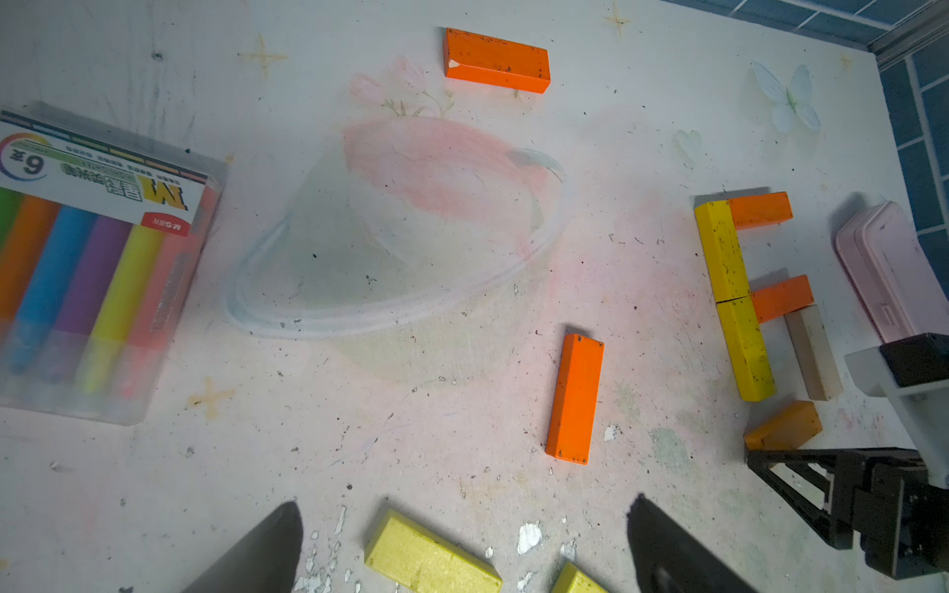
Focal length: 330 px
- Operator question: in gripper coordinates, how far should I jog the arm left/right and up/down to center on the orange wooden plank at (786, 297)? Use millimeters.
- right: 317 mm, down: 47 mm
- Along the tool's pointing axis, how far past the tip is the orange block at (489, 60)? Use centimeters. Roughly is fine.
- 26 cm
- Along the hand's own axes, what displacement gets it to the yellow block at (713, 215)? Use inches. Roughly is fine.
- right: 9 in, up: 1 in, forward: 10 in
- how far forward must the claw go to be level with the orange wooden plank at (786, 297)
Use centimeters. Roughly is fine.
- 24 cm
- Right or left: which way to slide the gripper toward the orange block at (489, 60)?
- right
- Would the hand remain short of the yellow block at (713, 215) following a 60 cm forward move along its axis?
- no
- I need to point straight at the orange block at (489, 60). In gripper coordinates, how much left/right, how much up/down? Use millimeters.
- right: 19 mm, up: 137 mm
